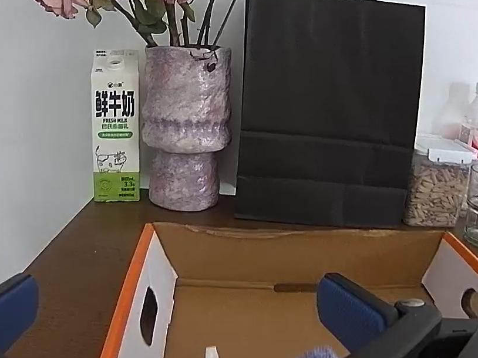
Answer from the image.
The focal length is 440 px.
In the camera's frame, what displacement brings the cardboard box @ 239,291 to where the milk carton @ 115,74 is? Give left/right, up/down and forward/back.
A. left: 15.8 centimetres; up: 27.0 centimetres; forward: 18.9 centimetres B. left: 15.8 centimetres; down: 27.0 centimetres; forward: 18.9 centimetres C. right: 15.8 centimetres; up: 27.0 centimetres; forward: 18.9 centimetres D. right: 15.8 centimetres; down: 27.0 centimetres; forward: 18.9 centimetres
A. left: 15.8 centimetres; up: 27.0 centimetres; forward: 18.9 centimetres

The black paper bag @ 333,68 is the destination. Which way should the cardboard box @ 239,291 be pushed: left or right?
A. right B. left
A. right

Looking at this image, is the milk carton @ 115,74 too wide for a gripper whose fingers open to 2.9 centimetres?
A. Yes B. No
A. Yes

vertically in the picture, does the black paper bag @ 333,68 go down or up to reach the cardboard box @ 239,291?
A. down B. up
A. down

